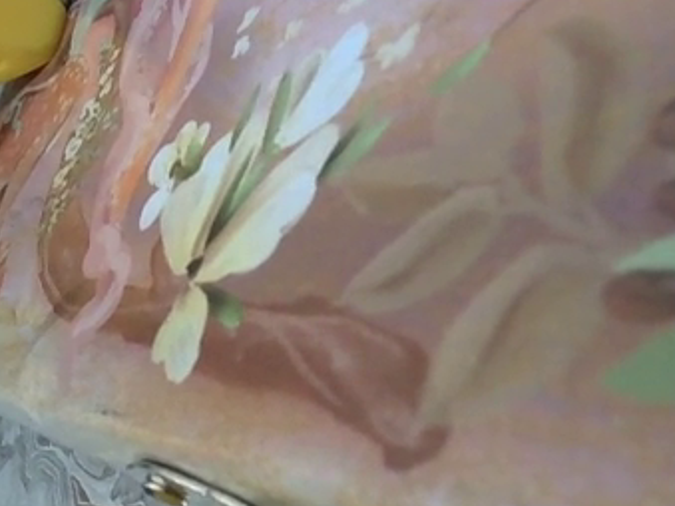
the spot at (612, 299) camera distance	3 centimetres
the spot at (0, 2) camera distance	15 centimetres
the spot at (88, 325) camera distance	8 centimetres
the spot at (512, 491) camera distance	3 centimetres
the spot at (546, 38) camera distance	4 centimetres
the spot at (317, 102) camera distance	6 centimetres
